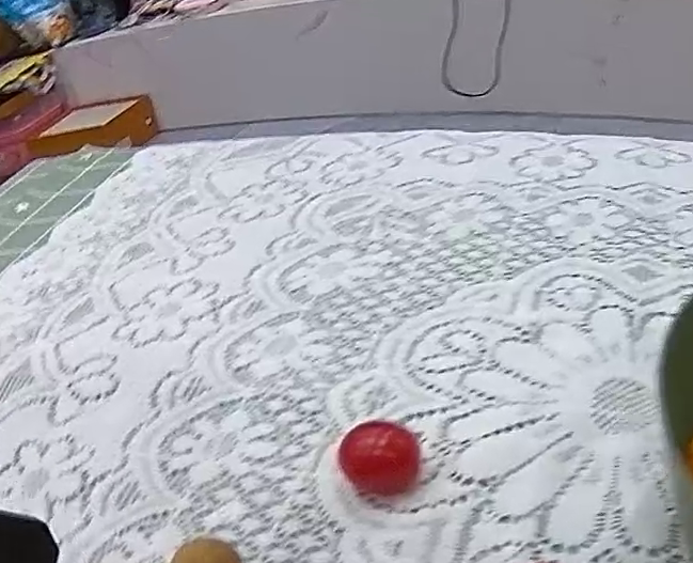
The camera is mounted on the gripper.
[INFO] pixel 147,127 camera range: 2164 millimeters
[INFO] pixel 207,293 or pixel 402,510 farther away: pixel 207,293
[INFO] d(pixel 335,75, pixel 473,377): 1658 millimeters
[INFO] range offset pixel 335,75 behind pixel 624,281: 1518 millimeters
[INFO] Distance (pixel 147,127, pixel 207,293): 1802 millimeters
